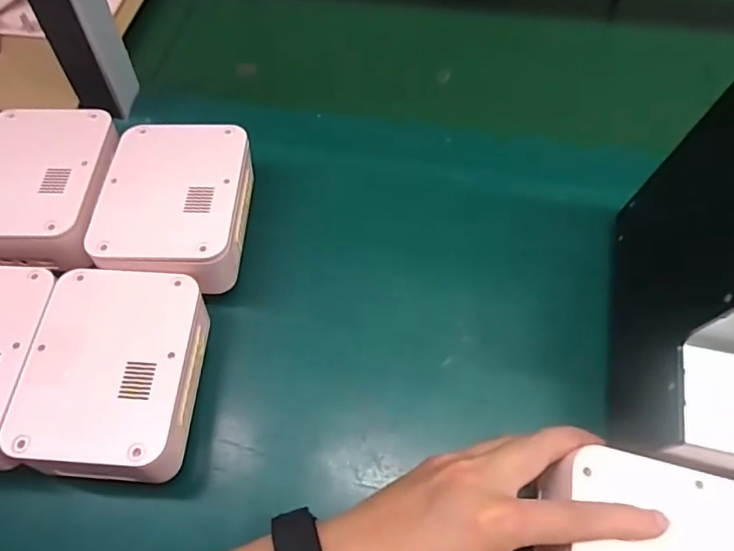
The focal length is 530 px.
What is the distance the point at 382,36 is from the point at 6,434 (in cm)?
47.9

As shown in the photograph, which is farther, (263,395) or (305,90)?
(305,90)

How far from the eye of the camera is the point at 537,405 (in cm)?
49.3

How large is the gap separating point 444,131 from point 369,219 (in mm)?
106

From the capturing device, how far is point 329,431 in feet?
1.475

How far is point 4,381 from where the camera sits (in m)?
0.292

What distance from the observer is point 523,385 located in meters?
0.498

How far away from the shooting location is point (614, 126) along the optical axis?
1.581 ft

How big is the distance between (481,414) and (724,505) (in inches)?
8.61

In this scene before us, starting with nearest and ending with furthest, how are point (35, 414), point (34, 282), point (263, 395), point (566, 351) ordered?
1. point (35, 414)
2. point (34, 282)
3. point (263, 395)
4. point (566, 351)

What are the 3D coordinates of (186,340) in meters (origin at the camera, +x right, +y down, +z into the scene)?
(-0.113, 0.041, 0.317)

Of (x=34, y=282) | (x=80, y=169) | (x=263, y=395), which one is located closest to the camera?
(x=34, y=282)

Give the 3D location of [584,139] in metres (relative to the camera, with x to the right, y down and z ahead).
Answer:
(0.184, -0.116, 0.489)

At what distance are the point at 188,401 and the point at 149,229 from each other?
0.386ft

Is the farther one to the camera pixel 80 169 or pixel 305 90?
pixel 305 90

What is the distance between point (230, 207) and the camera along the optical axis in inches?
14.10

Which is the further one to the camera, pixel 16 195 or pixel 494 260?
pixel 494 260

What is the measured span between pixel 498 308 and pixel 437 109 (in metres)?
0.191

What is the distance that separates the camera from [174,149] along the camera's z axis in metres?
0.381

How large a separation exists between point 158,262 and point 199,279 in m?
0.031

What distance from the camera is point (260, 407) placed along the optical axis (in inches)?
16.14

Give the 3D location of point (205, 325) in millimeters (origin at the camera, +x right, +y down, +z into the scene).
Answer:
(-112, 35, 353)

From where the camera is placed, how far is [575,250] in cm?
49.3
